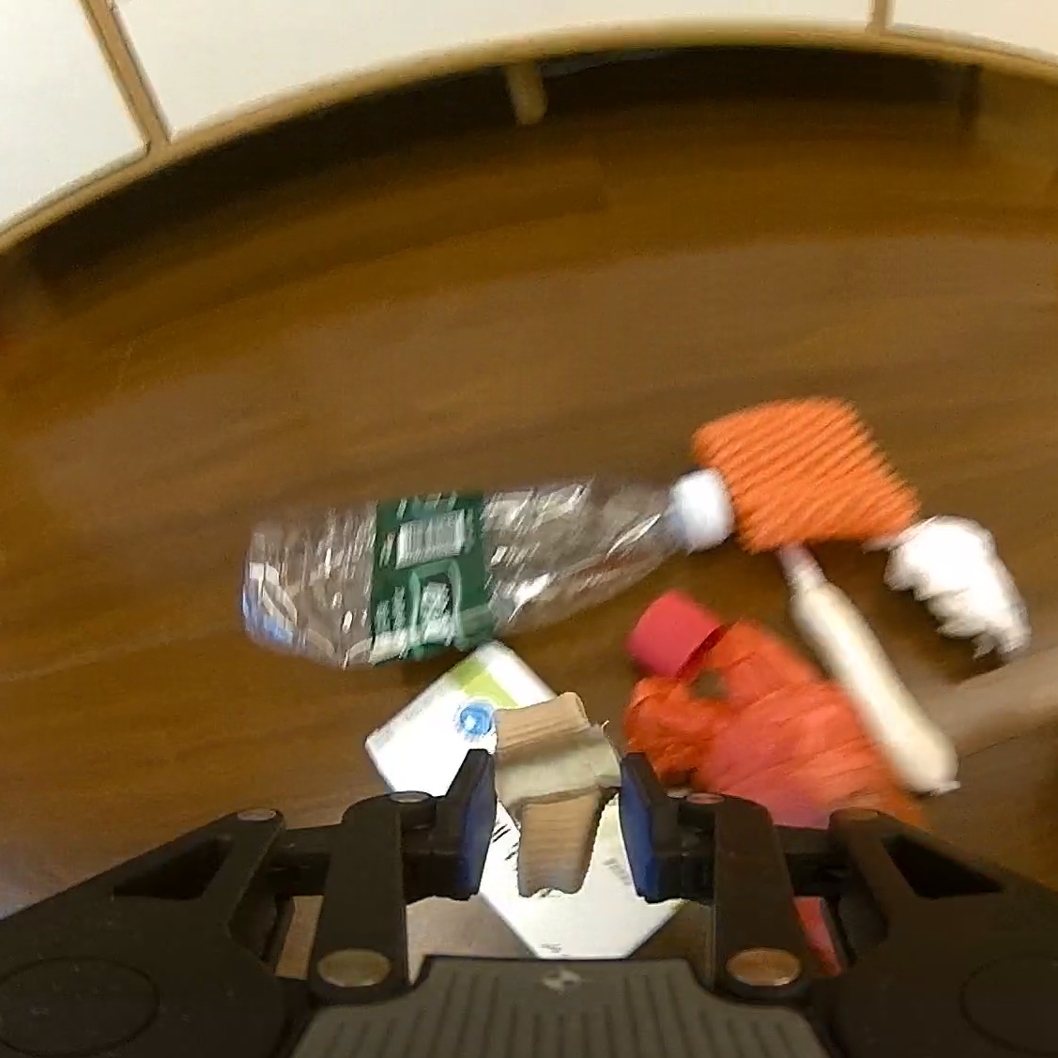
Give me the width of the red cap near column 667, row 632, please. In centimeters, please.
about 3.4 centimeters
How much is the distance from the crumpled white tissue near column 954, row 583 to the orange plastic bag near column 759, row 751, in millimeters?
about 131 millimeters
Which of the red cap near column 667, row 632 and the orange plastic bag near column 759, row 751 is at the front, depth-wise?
the orange plastic bag
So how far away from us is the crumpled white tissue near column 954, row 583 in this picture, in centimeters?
about 27.8 centimeters
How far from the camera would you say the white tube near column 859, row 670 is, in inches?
about 11.0 inches
